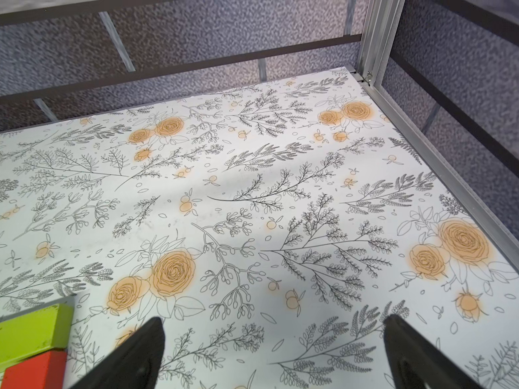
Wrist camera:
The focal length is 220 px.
Right now, the green block at (16, 340) is 199 millimeters from the gripper tips.
